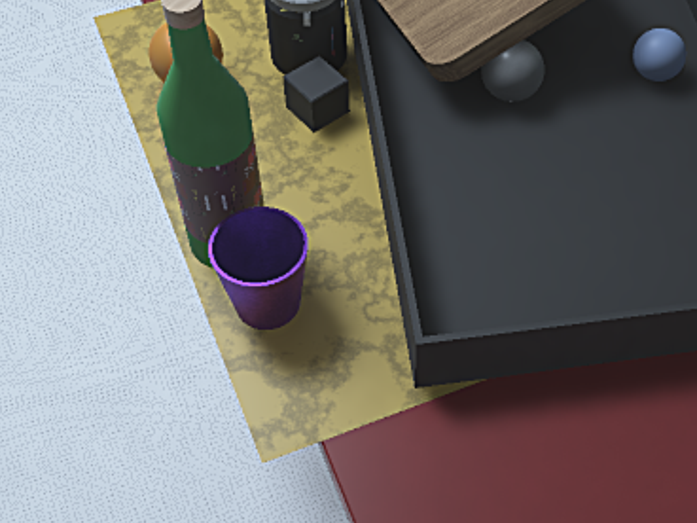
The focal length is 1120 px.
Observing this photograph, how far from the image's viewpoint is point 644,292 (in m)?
1.038

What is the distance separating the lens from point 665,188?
1111mm

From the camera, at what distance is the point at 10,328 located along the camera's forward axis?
1.847 metres

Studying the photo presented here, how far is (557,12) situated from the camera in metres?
1.130

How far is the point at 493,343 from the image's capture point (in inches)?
37.25

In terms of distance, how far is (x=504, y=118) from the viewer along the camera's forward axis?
46.17 inches

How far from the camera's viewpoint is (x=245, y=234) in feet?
3.337

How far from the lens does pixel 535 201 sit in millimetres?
1106

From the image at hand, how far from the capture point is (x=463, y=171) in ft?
3.713
